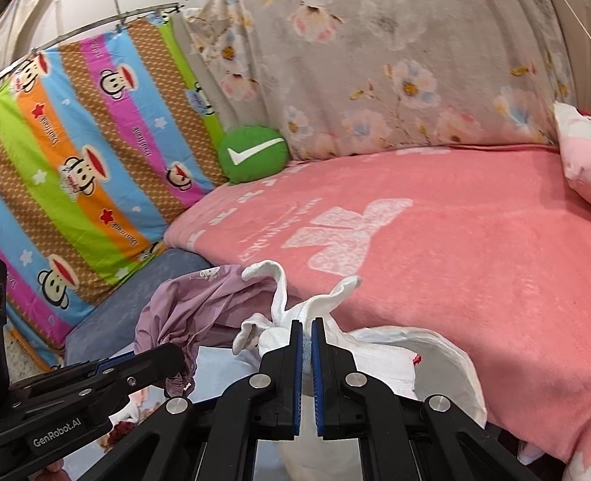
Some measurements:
Find the depth of point <425, 380>. Answer in cm.
Approximately 33.6 centimetres

Which is farther from the spot the photo was taken from, point <205, 126> or point <81, 245>?
Point <205, 126>

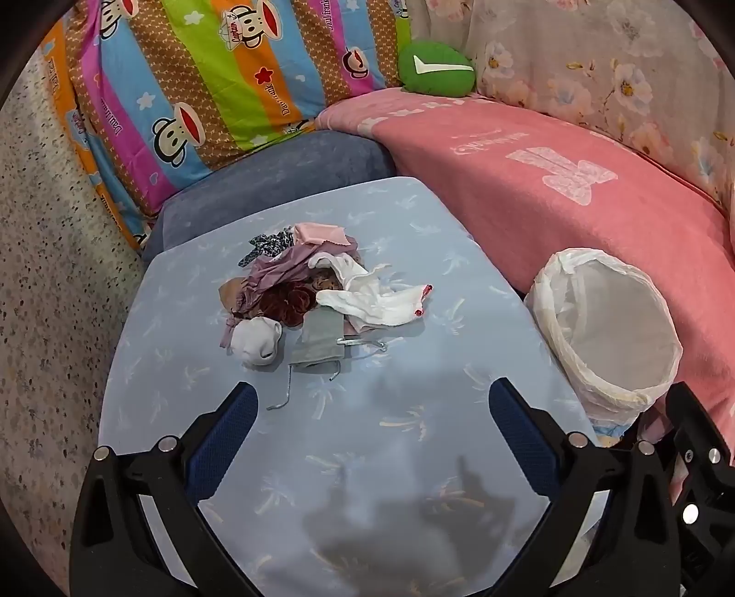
Find the depth of point <205, 430>. Answer in cm.
Approximately 7.2 centimetres

Which is farther from the spot the photo was taken from, point <212, 326> or point <182, 294>?
Point <182, 294>

